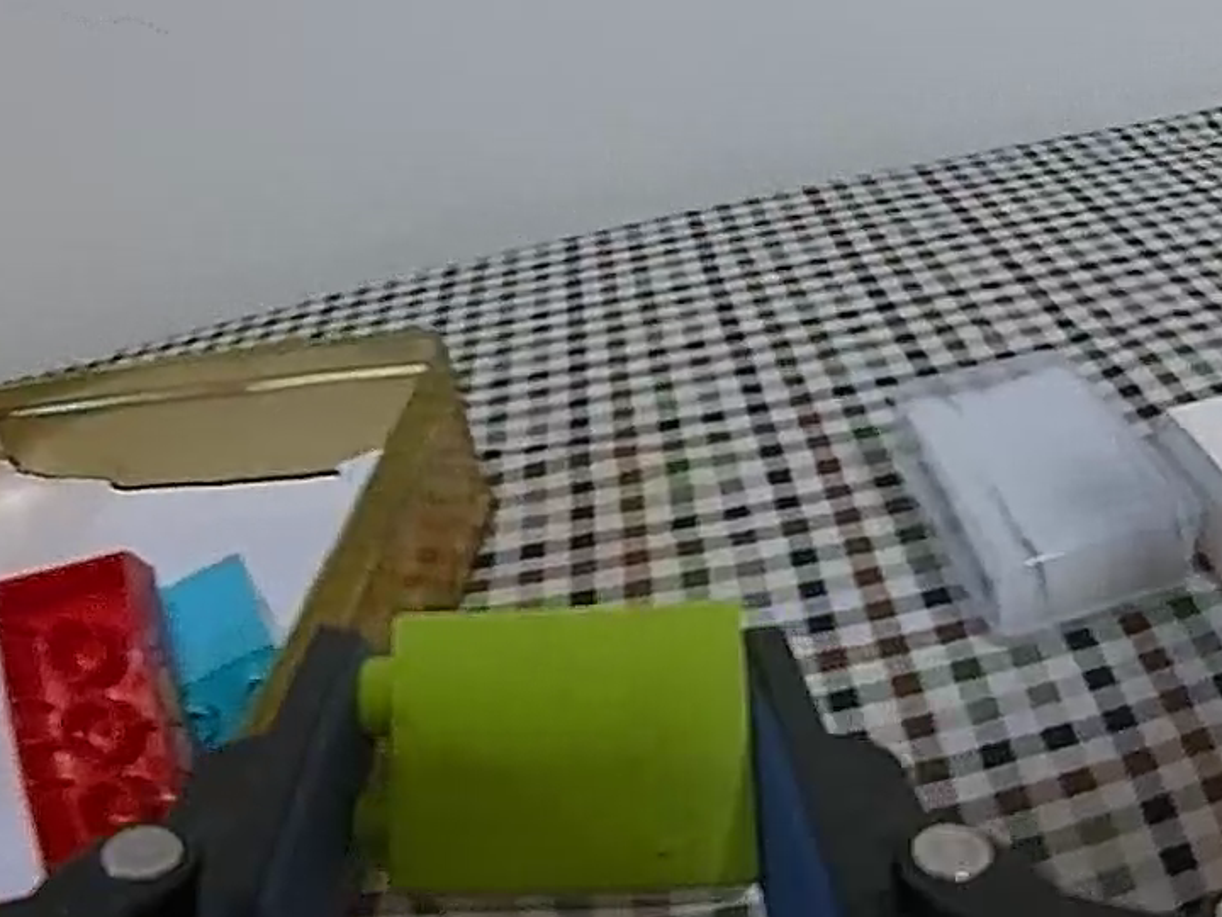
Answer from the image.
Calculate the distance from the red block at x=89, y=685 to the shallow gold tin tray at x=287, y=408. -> Around 14.1 centimetres.
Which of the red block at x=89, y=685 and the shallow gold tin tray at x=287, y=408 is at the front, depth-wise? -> The red block.
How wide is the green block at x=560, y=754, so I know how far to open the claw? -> Around 3.6 centimetres.
